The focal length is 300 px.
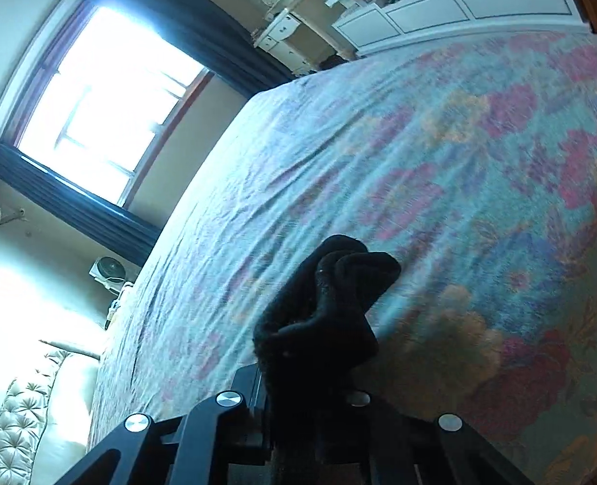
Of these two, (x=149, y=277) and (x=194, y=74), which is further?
(x=194, y=74)

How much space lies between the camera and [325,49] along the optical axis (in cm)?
221.8

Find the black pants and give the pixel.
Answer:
(327, 302)

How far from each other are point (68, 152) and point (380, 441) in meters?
3.733

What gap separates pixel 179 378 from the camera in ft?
1.315

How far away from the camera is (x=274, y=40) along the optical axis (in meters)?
2.172

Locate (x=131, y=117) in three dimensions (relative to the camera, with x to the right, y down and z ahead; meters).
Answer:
(-1.800, -1.392, 2.679)

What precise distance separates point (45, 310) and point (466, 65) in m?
2.725

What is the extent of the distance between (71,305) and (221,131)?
2274mm

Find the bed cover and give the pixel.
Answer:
[463, 171]

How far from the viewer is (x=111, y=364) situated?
1113 millimetres

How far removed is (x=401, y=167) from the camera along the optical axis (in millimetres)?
273

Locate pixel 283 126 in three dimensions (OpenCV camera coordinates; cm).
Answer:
(-3.3, -26.6, 64.7)

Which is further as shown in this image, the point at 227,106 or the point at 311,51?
the point at 227,106

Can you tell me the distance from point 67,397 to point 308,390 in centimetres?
189.5

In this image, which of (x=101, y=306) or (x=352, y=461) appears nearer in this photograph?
(x=352, y=461)

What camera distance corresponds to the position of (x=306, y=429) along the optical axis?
0.269ft

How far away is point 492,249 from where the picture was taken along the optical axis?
0.160 m

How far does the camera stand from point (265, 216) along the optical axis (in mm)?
450
